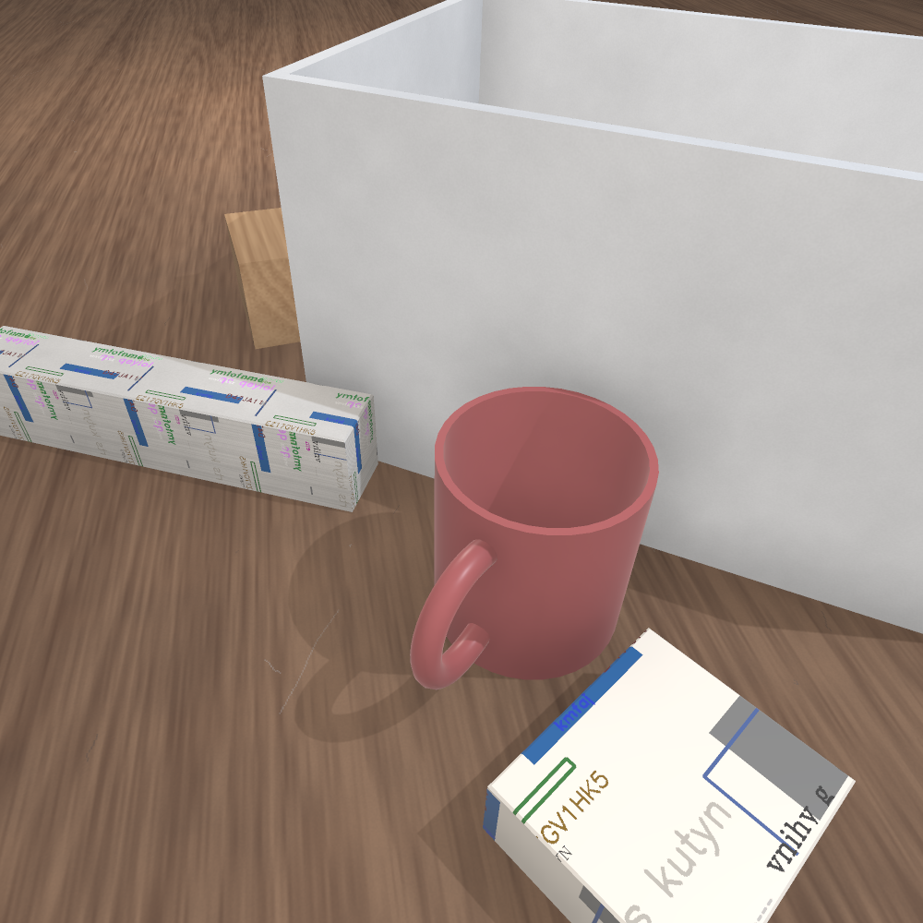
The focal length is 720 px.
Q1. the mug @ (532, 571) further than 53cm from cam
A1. No.

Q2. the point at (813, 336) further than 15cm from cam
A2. Yes.

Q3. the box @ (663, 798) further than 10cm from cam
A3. Yes.

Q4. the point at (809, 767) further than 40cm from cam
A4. No.

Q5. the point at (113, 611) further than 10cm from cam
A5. Yes.

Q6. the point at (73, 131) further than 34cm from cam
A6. Yes.

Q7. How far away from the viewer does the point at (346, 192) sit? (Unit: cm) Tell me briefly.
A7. 27.2cm, roughly.

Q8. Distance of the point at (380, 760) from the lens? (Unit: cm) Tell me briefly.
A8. That's 24.7cm.

